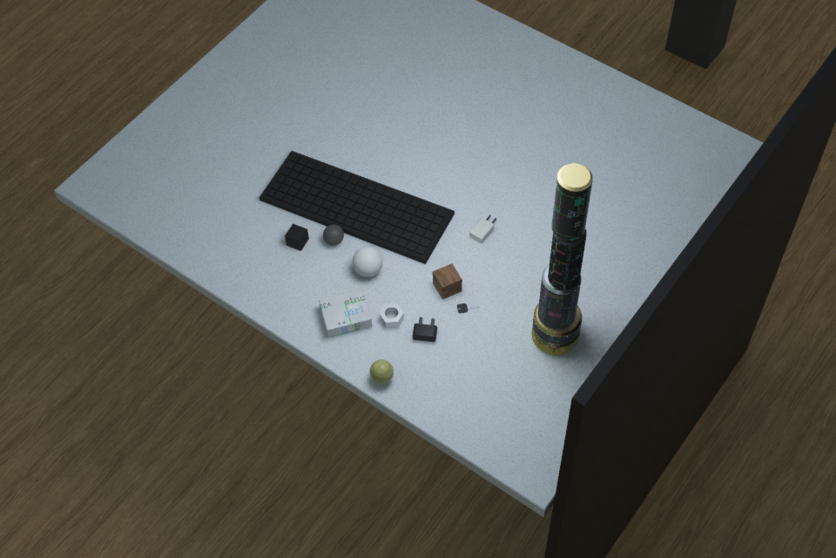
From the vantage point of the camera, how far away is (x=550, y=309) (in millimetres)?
2115

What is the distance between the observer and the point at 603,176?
244.3 centimetres

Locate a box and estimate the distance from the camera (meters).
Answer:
(345, 313), 2.244 meters

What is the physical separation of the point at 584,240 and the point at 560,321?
0.22 meters

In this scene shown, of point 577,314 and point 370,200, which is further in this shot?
point 370,200

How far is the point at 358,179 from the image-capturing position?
243.0cm

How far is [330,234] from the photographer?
2.33 m

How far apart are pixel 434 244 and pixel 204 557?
950 millimetres

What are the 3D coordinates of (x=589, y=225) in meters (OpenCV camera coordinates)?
(0.329, -0.102, 2.377)

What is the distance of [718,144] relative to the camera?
2482 millimetres

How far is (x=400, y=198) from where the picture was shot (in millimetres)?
2401

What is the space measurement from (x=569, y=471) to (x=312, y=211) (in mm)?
796

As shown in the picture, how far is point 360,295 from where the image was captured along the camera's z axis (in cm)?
226.6

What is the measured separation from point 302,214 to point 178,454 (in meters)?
0.81

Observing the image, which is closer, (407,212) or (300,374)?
(407,212)

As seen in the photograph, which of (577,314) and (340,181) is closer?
(577,314)

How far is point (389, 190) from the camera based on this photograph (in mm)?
2413

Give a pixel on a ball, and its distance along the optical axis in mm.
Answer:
[367,261], 2278 mm

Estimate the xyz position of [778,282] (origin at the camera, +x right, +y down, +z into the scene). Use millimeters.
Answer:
(910, 8, 3143)
